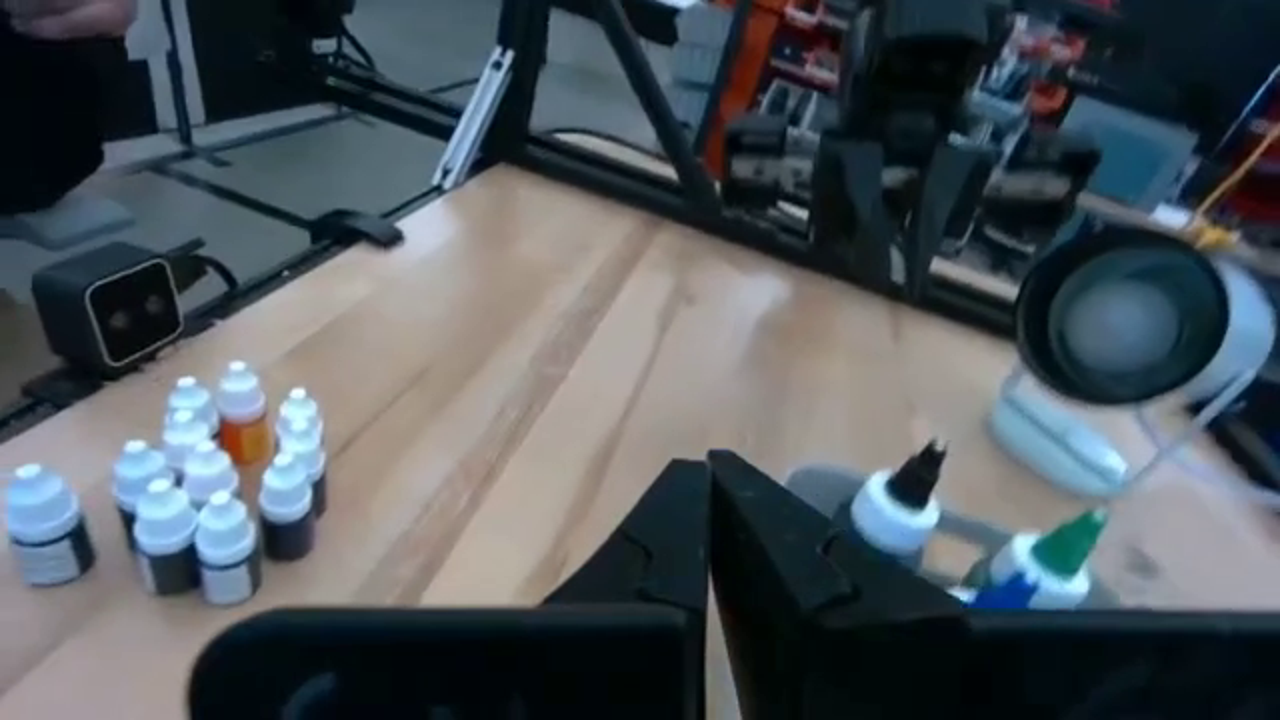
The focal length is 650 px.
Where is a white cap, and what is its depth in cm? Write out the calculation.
Pixel: (43, 503)
Endpoints: (43, 467), (43, 541)
Size in pixels = 541 - 467 = 74 px
Actual size ≈ 2.5 cm
Distance = focal length · actual size / size in pixels = 650 · 2.5 / 74 = 22.0 cm
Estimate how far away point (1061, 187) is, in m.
0.326
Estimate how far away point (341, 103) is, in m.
0.695
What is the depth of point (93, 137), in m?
0.699
